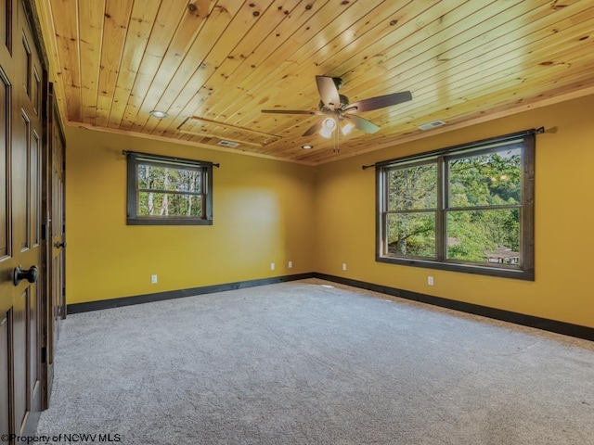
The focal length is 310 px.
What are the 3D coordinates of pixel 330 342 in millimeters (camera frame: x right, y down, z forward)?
(323, 1147, 2926)

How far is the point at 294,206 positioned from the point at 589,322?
174 inches

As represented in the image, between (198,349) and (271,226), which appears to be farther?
(271,226)

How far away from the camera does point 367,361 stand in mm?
2535

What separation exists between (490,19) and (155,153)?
415 centimetres

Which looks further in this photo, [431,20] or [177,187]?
[177,187]

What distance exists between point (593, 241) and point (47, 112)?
4634 mm

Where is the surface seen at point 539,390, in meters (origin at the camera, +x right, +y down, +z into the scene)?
(1.65, 1.15, 2.09)

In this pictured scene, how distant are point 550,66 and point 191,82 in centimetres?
316

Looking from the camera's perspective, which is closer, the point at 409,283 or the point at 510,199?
the point at 510,199

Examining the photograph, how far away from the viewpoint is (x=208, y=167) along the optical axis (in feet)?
16.2

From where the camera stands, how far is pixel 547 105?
129 inches

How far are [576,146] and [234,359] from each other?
3.89 metres

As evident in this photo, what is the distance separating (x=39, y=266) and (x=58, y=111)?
173 cm

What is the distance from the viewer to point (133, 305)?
13.8ft

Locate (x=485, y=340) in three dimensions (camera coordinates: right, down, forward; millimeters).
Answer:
(1829, 1146, 2969)

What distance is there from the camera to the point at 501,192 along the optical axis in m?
3.73

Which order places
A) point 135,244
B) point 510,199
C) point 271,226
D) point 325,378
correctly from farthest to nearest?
point 271,226 → point 135,244 → point 510,199 → point 325,378

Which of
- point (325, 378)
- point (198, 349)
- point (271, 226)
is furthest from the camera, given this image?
point (271, 226)

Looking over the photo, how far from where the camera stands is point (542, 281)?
3326mm

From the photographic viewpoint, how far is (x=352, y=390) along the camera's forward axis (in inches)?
82.0

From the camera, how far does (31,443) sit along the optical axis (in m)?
1.51

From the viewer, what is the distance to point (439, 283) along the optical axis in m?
4.23
